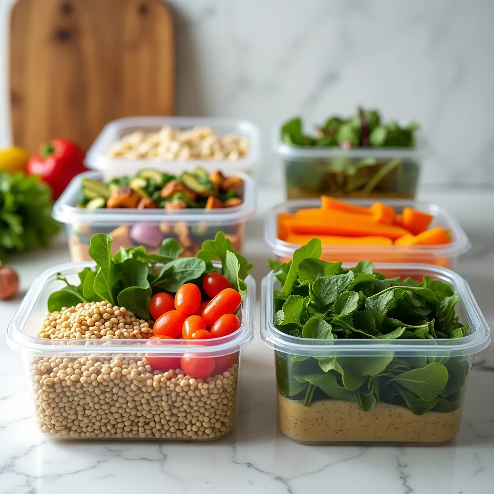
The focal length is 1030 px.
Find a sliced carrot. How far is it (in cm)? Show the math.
Pixel: (343, 227)
Edges: (284, 224), (408, 232)
Apparent size = √((408 - 284)² + (232 - 224)²) = 124 px
True size ≈ 10.5 cm
Distance from the camera = focal length · true size / apparent size = 1030 · 10.5 / 124 = 87.2 cm
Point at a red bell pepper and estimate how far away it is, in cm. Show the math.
Pixel: (57, 164)
Edges: (28, 174), (82, 149)
Apparent size = √((82 - 28)² + (174 - 149)²) = 60 px
True size ≈ 6.2 cm
Distance from the camera = focal length · true size / apparent size = 1030 · 6.2 / 60 = 106.4 cm
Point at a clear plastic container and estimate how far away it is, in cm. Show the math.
Pixel: (127, 378)
Edges: (8, 345), (236, 394)
Apparent size = √((236 - 8)² + (394 - 345)²) = 233 px
True size ≈ 14.9 cm
Distance from the camera = focal length · true size / apparent size = 1030 · 14.9 / 233 = 65.9 cm
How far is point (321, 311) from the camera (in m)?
0.672
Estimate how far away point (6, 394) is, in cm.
73.7
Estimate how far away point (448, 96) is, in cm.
114.4
